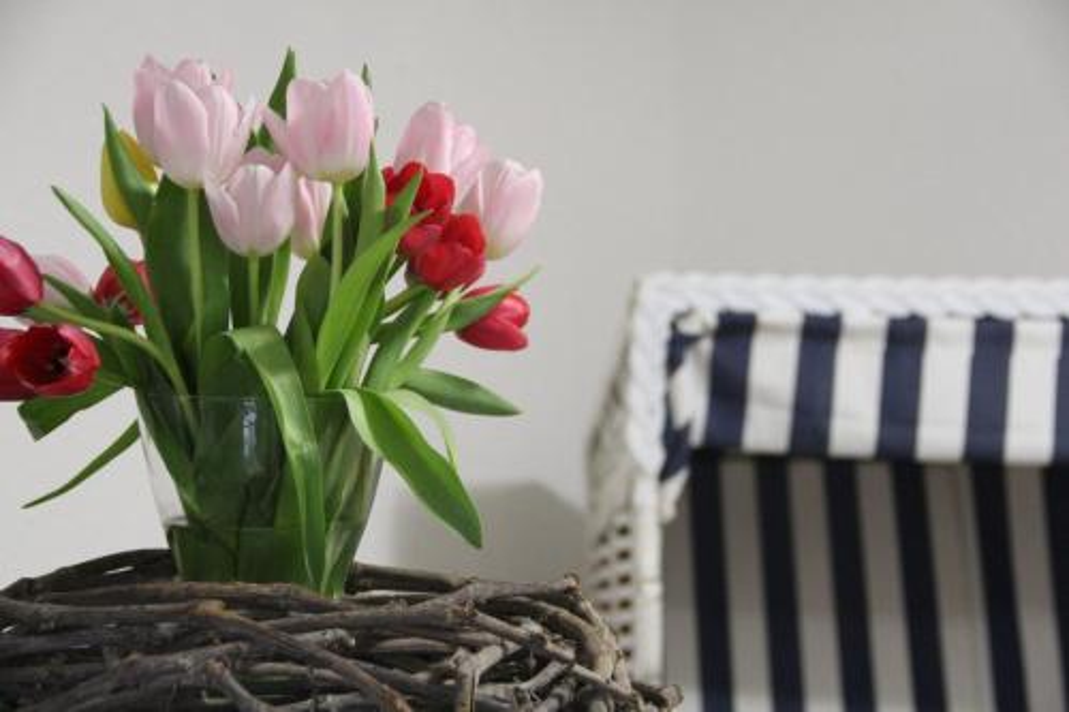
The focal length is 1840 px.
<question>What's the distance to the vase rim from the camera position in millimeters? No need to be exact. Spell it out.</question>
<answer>One thousand one hundred ninety-two millimetres</answer>
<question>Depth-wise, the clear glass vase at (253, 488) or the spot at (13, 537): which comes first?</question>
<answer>The clear glass vase at (253, 488)</answer>
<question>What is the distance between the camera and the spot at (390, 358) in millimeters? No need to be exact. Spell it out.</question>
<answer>One thousand two hundred fifty-two millimetres</answer>
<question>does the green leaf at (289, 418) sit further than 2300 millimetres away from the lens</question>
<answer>No</answer>
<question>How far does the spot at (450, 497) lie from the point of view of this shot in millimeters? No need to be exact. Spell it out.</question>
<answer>One thousand one hundred ninety-two millimetres</answer>
